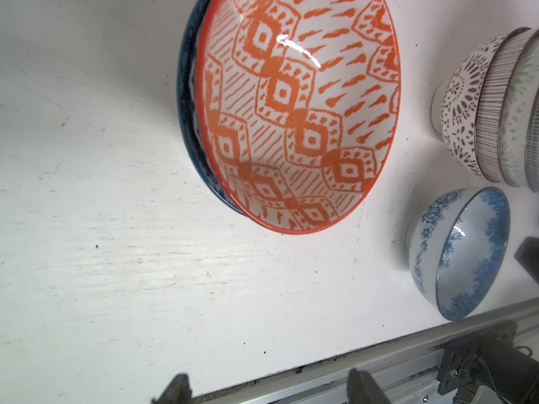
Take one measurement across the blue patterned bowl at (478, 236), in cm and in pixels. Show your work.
Real size ≈ 11.8 cm
Edges: (458, 190), (458, 318)
Size in the image = 318 − 190 = 128 px
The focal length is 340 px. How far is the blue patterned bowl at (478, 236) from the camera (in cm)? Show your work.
Depth = focal length × real size / size in the image = 340 × 11.8 / 128 = 31.3 cm
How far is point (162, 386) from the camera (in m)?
0.225
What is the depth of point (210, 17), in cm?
11.3
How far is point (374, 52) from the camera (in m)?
0.181
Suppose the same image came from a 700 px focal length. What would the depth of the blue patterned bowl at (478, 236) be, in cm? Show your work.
Depth = focal length × real size / size in the image = 700 × 11.8 / 128 = 64.5 cm
